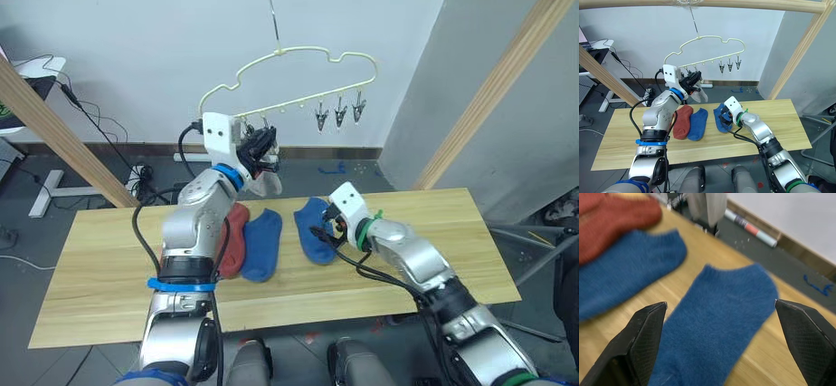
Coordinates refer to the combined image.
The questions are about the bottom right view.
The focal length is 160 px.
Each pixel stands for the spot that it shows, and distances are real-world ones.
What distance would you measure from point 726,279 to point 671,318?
0.264 ft

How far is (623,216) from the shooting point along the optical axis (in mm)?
236

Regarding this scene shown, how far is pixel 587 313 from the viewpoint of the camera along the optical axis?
0.166m

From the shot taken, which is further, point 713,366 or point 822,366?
point 713,366

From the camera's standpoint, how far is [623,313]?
177 mm

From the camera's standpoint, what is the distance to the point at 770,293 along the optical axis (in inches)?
7.44

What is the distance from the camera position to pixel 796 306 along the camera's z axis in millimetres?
81

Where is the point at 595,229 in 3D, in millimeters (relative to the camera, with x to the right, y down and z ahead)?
(-158, -82, 218)

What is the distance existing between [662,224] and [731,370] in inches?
8.91

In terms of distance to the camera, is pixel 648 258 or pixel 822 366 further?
pixel 648 258

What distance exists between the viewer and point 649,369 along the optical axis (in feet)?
0.241

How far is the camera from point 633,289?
0.188 meters

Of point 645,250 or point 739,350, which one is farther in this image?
point 645,250

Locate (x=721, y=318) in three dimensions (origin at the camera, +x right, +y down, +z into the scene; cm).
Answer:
(1.5, 3.3, 17.4)

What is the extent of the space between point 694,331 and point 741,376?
0.208 ft

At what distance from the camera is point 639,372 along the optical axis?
6.3 centimetres

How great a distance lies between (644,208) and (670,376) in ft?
0.799

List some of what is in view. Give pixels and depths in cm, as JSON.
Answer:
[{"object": "blue sock", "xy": [715, 314], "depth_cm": 17.6}]
